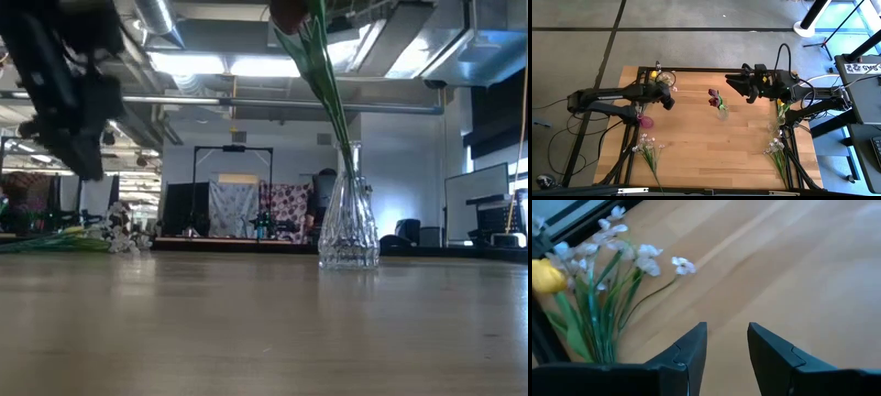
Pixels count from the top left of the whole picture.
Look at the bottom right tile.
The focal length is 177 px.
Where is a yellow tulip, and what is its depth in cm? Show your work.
Location: (546, 277)
Opposite edges: (548, 258), (550, 293)
Size in pixels = √((550 - 548)² + (293 - 258)²) = 35 px
Actual size ≈ 4.5 cm
Depth = focal length · actual size / size in pixels = 177 · 4.5 / 35 = 22.8 cm
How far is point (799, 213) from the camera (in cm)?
26.5
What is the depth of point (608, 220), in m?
0.27
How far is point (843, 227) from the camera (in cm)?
25.7
